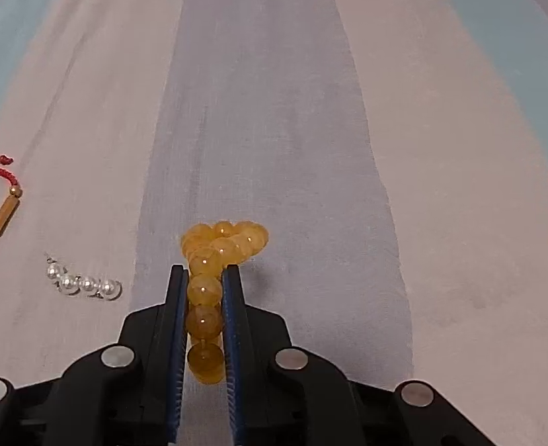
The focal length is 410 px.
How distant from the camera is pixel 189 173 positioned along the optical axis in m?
0.247

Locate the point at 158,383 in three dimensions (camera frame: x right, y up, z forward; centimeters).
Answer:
(-2.1, -3.1, 7.2)

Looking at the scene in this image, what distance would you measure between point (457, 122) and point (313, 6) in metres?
0.170

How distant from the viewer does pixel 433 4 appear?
35.5cm

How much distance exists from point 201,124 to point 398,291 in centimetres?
16.4

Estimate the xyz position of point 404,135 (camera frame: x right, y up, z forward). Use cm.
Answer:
(9.2, 5.8, 26.9)

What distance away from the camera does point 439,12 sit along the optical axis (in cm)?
34.9

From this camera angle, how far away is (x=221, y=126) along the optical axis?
26.5 centimetres

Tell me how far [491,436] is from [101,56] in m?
0.390

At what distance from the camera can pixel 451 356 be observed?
0.204 m

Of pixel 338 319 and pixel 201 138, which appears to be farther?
pixel 201 138

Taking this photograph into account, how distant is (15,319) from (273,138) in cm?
19.7

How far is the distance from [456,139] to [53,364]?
29.6 centimetres

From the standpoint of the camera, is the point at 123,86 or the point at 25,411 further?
the point at 123,86

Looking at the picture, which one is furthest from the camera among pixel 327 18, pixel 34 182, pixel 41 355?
pixel 327 18

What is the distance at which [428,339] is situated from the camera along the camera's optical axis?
0.208 meters

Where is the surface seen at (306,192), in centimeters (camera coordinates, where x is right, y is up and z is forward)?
(2.0, 1.8, 24.5)

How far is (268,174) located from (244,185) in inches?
0.65

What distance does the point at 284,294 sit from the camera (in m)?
0.216

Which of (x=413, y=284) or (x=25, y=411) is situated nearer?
(x=25, y=411)

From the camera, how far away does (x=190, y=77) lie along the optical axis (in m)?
0.288

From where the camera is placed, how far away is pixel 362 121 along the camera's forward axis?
0.897ft

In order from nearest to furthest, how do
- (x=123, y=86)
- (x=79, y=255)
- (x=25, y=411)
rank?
(x=25, y=411), (x=79, y=255), (x=123, y=86)
